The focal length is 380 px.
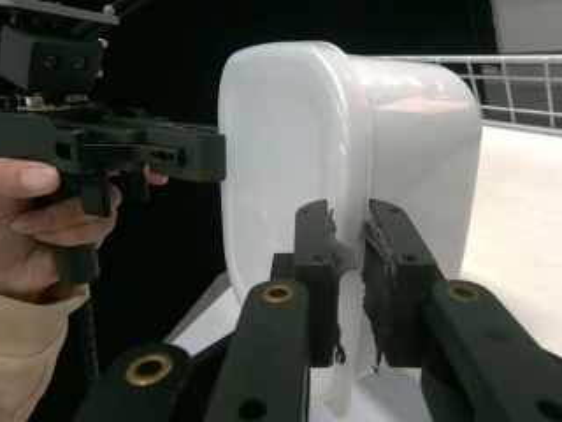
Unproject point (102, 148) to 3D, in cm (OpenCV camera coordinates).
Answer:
(-8.3, -2.9, 18.6)

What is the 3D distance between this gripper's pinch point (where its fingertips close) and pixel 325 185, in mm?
19

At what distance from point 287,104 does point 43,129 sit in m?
0.12

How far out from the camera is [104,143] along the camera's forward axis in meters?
0.19

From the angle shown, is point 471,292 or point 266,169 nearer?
point 471,292

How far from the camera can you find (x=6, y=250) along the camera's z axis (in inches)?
9.39

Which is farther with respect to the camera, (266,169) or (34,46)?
(34,46)

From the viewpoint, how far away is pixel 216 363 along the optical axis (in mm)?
64

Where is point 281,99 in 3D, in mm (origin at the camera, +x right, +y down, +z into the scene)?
(1, -43, 146)

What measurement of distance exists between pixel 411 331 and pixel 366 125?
59 mm

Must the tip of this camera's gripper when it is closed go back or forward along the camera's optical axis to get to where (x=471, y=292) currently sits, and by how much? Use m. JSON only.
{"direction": "back", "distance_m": 0.045}

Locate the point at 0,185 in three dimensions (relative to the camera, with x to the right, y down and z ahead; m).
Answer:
(-0.134, -0.012, 0.195)

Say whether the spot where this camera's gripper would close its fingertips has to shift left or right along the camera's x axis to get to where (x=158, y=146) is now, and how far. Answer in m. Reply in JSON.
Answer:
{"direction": "left", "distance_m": 0.077}

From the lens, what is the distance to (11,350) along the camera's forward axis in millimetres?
274

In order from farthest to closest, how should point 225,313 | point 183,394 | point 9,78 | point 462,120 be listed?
point 225,313, point 9,78, point 462,120, point 183,394

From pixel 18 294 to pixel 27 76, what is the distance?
0.14 m

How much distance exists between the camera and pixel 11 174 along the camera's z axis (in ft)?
0.63

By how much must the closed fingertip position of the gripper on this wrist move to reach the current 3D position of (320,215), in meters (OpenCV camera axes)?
(-0.009, -0.007, -0.013)

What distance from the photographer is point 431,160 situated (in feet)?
0.48

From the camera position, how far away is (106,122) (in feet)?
0.76

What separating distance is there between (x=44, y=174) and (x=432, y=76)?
18.3 centimetres

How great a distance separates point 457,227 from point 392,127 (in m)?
0.07

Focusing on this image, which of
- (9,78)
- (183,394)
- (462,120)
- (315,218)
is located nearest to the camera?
(183,394)

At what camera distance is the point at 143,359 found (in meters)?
0.06

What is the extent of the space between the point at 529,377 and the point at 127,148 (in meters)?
0.19

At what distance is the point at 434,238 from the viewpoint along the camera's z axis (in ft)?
0.54

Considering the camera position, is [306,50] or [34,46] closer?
[306,50]
